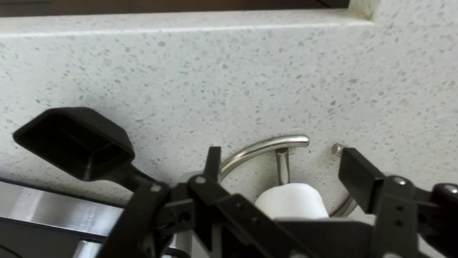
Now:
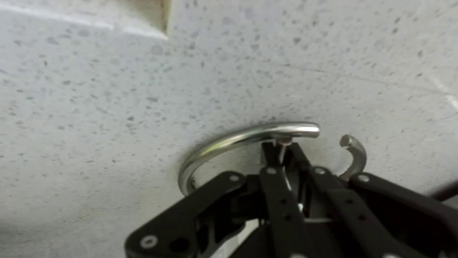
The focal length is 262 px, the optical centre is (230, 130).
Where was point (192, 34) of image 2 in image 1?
[392, 15]
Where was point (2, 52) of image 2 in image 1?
[270, 59]
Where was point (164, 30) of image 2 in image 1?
[370, 19]
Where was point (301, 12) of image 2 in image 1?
out of view
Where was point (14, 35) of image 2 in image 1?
[281, 44]
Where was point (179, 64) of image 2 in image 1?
[379, 43]
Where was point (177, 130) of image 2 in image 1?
[366, 110]
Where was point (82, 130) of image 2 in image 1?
[296, 120]
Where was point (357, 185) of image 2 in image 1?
on the gripper
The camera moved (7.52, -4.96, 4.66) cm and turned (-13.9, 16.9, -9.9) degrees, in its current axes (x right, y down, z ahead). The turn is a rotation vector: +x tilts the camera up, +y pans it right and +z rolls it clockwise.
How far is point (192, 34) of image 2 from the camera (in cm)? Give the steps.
Same point in image 1: (392, 15)
Lens distortion: small
Corrected for the turn = (392, 15) rotated by (13.9, -16.9, 9.9) degrees = (334, -23)
Shift in x = 334 - 192 = 142 px
Pixels from centre = 334 - 230 = 104 px
Depth = (focal length × move right - pixels from centre × move ahead) / shift = (262 × 7.52 - 104 × 4.66) / 142 = (1970.24 - 484.64) / 142 = 1485.6 / 142 = 10.5 cm
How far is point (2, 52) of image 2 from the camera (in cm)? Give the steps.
Same point in image 1: (270, 59)
Lens distortion: small
Corrected for the turn = (270, 59) rotated by (13.9, -16.9, 9.9) degrees = (211, -13)
Shift in x = 211 - 2 = 209 px
Pixels from centre = 211 - 230 = -19 px
Depth = (focal length × move right - pixels from centre × move ahead) / shift = (262 × 7.52 - (-19) × 4.66) / 209 = (1970.24 - (-88.54)) / 209 = 2058.78 / 209 = 9.9 cm
